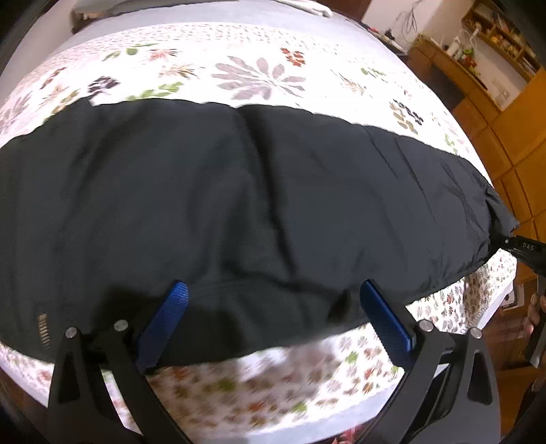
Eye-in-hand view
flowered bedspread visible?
yes

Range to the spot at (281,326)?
12.8 centimeters

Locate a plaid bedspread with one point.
I'd need a view that shows the plaid bedspread, and this one doesn't.

